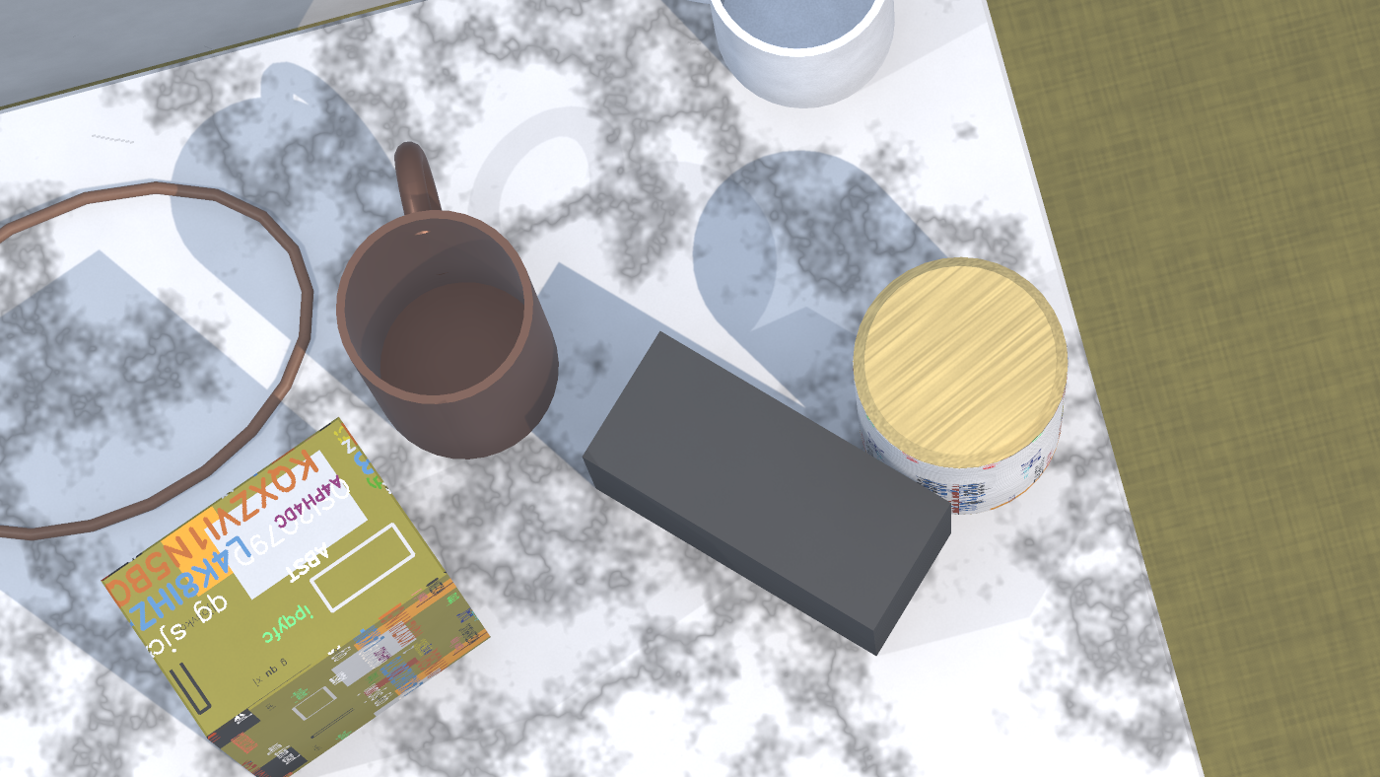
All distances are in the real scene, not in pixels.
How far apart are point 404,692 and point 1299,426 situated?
106.4 cm

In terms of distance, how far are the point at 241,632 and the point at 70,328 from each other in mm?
228

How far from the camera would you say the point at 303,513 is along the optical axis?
168.2cm

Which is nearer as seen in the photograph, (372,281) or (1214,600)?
(372,281)

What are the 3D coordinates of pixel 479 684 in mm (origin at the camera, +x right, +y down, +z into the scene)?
(-76, 108, 1830)

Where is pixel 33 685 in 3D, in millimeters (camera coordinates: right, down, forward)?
(-240, 108, 1838)

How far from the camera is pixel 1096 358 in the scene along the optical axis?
280.0cm

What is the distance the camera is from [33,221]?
6.121 feet

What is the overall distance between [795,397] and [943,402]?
0.409 ft

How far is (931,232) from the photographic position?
185.2 centimetres

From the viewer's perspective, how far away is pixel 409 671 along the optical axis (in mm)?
1790

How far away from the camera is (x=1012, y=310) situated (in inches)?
68.22

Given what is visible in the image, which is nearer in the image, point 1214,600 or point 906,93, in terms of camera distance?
point 906,93

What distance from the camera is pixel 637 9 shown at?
1.873 meters

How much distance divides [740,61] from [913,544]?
0.195m

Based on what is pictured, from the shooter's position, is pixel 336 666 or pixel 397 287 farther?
pixel 397 287

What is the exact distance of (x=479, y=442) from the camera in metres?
1.815
